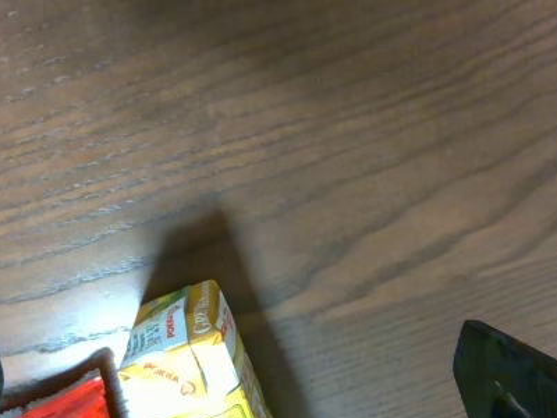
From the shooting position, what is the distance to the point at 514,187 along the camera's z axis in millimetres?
219

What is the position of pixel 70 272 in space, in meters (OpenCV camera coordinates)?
(-0.092, 0.028, 0.190)

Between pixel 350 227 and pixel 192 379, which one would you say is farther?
pixel 350 227

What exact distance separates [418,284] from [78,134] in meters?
0.17

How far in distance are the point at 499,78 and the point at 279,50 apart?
0.319 feet

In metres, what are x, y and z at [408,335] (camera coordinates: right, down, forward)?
(0.060, 0.059, 0.222)

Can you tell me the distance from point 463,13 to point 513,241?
10.5 centimetres

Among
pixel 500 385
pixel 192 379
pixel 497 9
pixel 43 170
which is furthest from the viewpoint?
pixel 497 9

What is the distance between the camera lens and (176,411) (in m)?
0.15

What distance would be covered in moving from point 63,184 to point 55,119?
28 mm

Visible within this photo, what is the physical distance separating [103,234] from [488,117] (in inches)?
6.95

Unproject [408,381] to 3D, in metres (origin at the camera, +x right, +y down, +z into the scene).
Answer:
(0.061, 0.082, 0.226)

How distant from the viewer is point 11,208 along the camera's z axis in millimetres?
181

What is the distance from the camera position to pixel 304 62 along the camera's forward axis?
193mm

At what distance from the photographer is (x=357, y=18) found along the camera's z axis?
194 millimetres

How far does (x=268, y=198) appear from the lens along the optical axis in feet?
0.66

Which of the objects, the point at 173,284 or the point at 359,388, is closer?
the point at 173,284

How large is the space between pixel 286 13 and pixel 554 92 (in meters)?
0.12

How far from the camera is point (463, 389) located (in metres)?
0.10

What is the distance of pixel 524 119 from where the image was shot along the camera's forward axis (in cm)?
21.4

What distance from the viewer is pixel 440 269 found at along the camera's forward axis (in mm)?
219

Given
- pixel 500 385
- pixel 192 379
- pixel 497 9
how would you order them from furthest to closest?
pixel 497 9 > pixel 192 379 > pixel 500 385

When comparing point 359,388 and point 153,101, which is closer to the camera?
point 153,101
